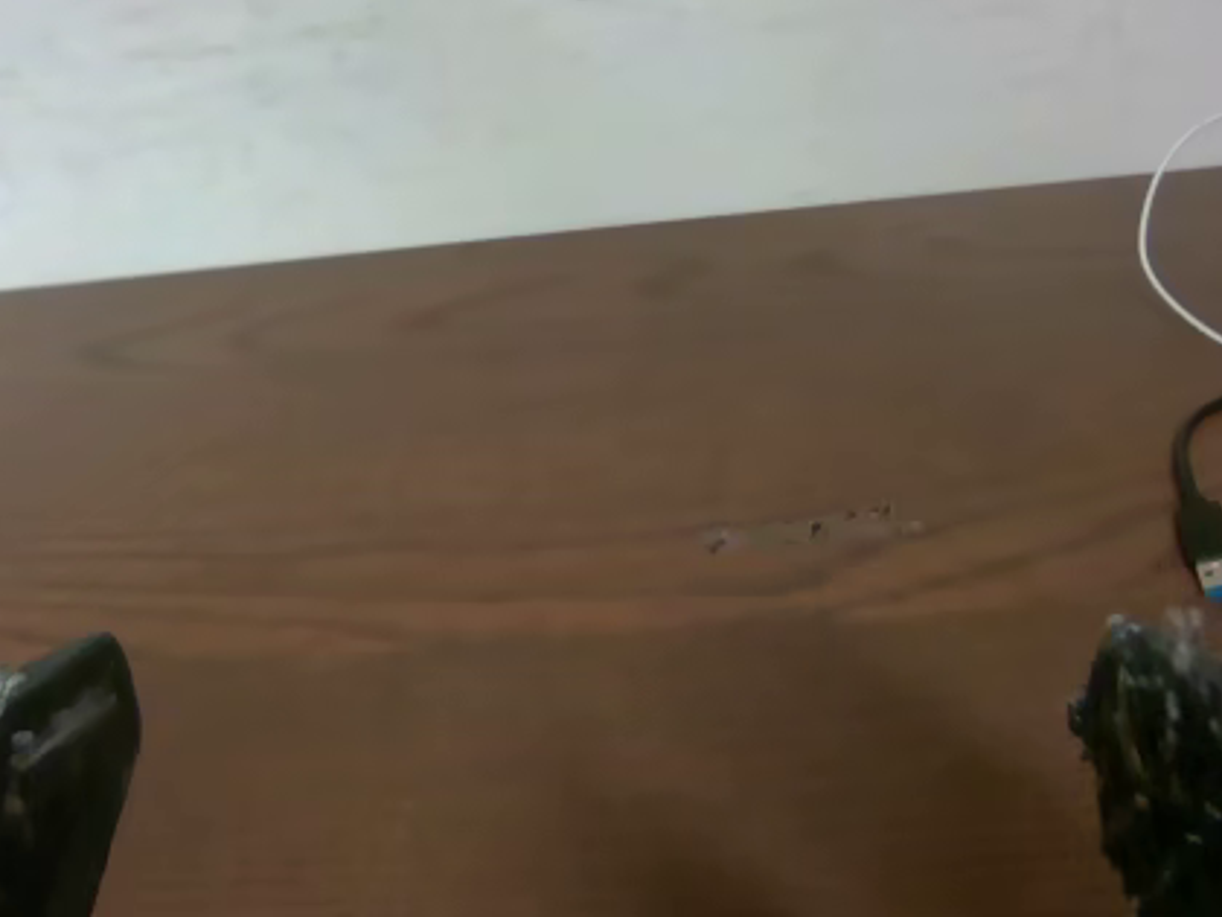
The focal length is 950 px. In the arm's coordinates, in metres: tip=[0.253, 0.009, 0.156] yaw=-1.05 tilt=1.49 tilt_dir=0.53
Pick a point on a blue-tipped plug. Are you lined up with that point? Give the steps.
Blue-tipped plug: at (1220, 569)
Where the gripper would land if it went straight down: below the image
Offset right in the image ≈ 0.187 m
Offset up in the image ≈ 0.177 m
Image right, in the arm's axes = (cos(yaw), sin(yaw)) = (cos(-1.05), sin(-1.05)) = (0.498, -0.867)
Image up, in the arm's axes = (-sin(yaw), cos(yaw)) = (0.867, 0.498)
Move = offset right · image right + offset up · image up = 0.187 · (0.498, -0.867) + 0.177 · (0.867, 0.498) = (0.247, -0.074) m
Goal = tip + move = (0.253, 0.009) + (0.247, -0.074) = (0.500, -0.065) m
Length of the move = √(0.247² + (-0.074)²) = 0.258 m
Lined up (within 0.02 m)? 0.258 ≥ 0.02, so no
